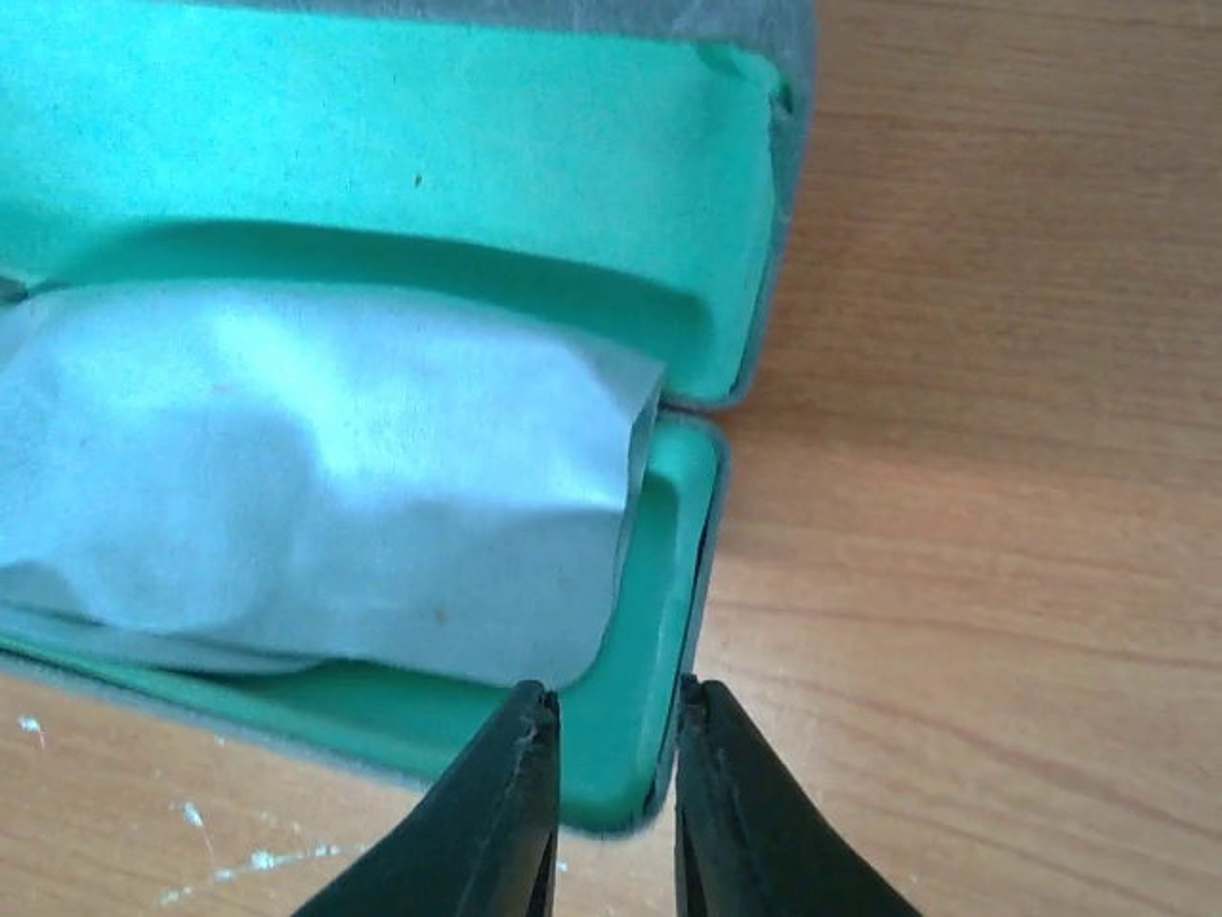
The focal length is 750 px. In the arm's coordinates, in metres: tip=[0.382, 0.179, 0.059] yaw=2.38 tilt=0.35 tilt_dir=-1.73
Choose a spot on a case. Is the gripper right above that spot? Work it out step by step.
Case: at (579, 163)
Spot straight below the gripper: (665, 601)
Gap right in the picture ~ -0.014 m
Gap up in the picture ~ 0.074 m
Picture right, in the arm's axes = (cos(yaw), sin(yaw)) = (cos(2.38), sin(2.38)) = (-0.724, 0.690)
Picture up, in the arm's axes = (-sin(yaw), cos(yaw)) = (-0.690, -0.724)
Move = gap right * picture right + gap up * picture up = -0.014 * (-0.724, 0.690) + 0.074 * (-0.690, -0.724) = (-0.041, -0.063) m
Goal = tip + move = (0.382, 0.179) + (-0.041, -0.063) = (0.341, 0.116) m
Length of the move = sqrt((-0.041)**2 + (-0.063)**2) = 0.075 m
Lined up (within 0.02 m)? 0.075 >= 0.02, so no
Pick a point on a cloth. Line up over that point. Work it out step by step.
Cloth: at (260, 476)
Spot straight below the gripper: (665, 601)
Gap right in the picture ~ -0.062 m
Gap up in the picture ~ 0.025 m
Picture right, in the arm's axes = (cos(yaw), sin(yaw)) = (cos(2.38), sin(2.38)) = (-0.724, 0.690)
Picture up, in the arm's axes = (-sin(yaw), cos(yaw)) = (-0.690, -0.724)
Move = gap right * picture right + gap up * picture up = -0.062 * (-0.724, 0.690) + 0.025 * (-0.690, -0.724) = (0.028, -0.061) m
Goal = tip + move = (0.382, 0.179) + (0.028, -0.061) = (0.410, 0.118) m
Length of the move = sqrt(0.028**2 + (-0.061)**2) = 0.067 m
Already lined up (within 0.02 m)? 0.067 >= 0.02, so no
